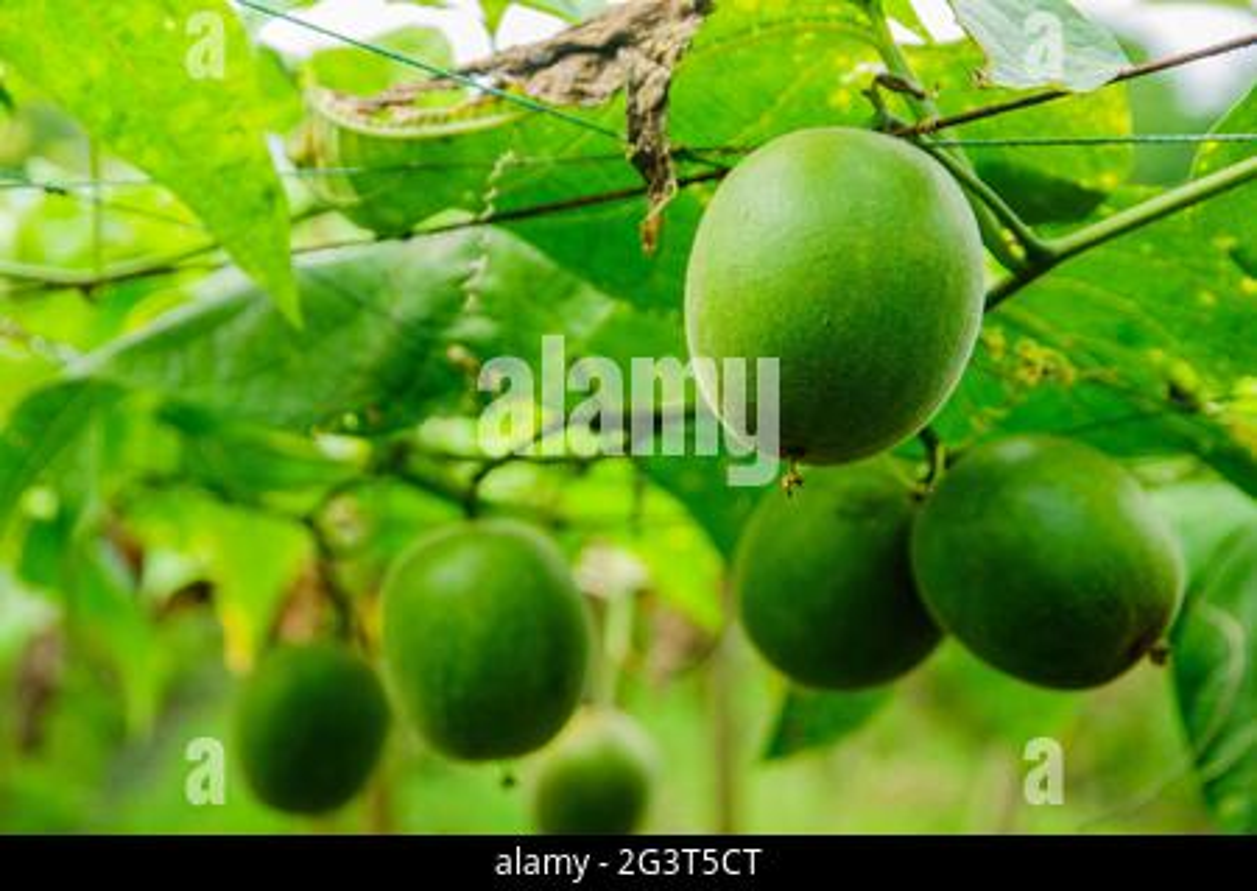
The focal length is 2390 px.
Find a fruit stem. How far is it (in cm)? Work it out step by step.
Position in the image: (995, 205)
Opposite edges: (928, 143), (1046, 258)
Span in the image = √((1046 − 928)² + (258 − 143)²) = 165 px
Actual span ≈ 3.4 cm
Depth = focal length × actual span ÷ span in the image = 2390 × 3.4 ÷ 165 = 49.2 cm
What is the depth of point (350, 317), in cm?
61.3
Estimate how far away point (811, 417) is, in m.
0.44
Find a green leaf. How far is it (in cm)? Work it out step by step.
Position in the image: (358, 336)
Opposite edges: (79, 375), (604, 297)
Span in the image = √((604 − 79)² + (375 − 297)²) = 531 px
Actual span ≈ 13.6 cm
Depth = focal length × actual span ÷ span in the image = 2390 × 13.6 ÷ 531 = 61.2 cm
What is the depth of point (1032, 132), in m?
0.53
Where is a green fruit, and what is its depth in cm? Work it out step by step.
Position in the image: (839, 289)
Opposite edges: (833, 129), (844, 459)
Span in the image = √((844 − 833)² + (459 − 129)²) = 330 px
Actual span ≈ 6.1 cm
Depth = focal length × actual span ÷ span in the image = 2390 × 6.1 ÷ 330 = 44.2 cm
